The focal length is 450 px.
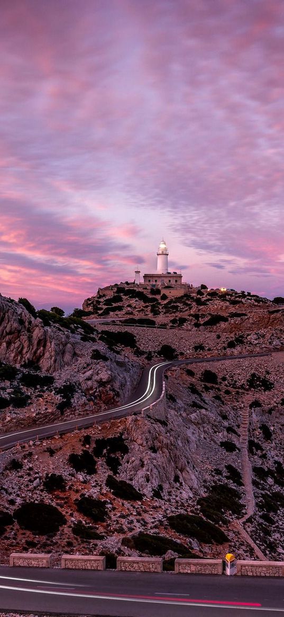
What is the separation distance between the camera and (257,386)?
7194 cm

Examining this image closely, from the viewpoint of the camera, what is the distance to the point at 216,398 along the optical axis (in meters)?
63.7

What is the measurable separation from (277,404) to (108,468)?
128 feet

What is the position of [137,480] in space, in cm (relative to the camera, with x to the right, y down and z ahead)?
(-37, 1333, 3528)

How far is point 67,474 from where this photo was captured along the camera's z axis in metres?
31.6

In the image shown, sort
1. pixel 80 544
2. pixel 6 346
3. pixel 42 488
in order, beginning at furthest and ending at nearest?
pixel 6 346
pixel 42 488
pixel 80 544

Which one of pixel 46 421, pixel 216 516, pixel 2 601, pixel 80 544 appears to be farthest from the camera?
pixel 46 421

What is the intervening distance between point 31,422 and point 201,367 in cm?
3860

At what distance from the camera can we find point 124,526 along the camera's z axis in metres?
28.0

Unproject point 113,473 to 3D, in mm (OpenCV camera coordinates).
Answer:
(-2150, 12654, 34781)

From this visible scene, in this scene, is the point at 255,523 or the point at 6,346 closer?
the point at 255,523

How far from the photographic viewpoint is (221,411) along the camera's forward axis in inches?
2360

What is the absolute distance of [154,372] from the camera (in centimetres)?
6550

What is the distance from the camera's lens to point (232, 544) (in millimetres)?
31344

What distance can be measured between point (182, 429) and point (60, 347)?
55.2 ft

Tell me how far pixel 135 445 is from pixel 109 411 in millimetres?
7766

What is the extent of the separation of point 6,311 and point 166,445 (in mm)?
24341

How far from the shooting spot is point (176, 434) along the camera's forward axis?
44750 mm

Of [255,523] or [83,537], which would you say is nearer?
[83,537]

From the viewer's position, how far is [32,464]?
31172 mm

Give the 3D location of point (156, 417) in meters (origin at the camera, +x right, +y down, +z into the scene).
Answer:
(1.40, 10.62, 44.44)

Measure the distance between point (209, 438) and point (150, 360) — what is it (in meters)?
24.9

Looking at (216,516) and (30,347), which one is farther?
(30,347)
